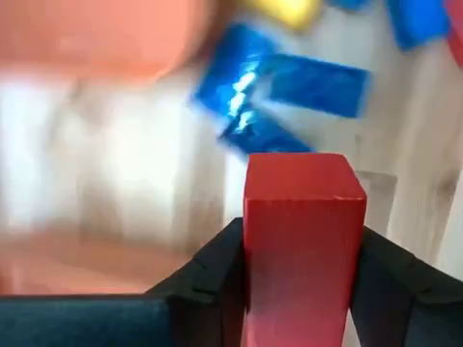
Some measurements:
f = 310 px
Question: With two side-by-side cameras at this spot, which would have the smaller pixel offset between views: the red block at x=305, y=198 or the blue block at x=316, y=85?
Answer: The blue block

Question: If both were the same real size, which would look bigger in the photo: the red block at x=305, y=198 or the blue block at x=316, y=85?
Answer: The red block

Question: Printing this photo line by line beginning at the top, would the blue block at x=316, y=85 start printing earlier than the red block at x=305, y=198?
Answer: Yes

